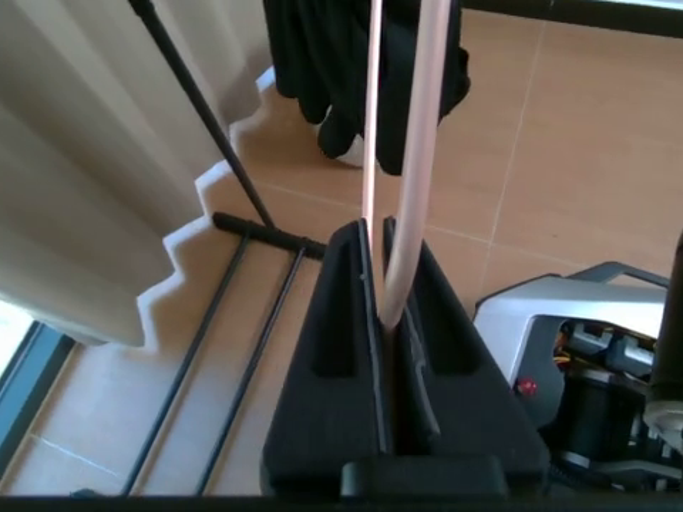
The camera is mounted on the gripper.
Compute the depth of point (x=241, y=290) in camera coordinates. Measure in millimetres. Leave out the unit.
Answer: 1256
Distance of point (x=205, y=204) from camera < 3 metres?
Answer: yes
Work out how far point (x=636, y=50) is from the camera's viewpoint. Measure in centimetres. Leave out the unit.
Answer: 140.5
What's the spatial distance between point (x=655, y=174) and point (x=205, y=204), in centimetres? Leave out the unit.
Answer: 124.8
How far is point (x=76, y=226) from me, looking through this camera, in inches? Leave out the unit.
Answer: 36.2
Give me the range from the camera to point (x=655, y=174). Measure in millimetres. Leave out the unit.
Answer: 1236
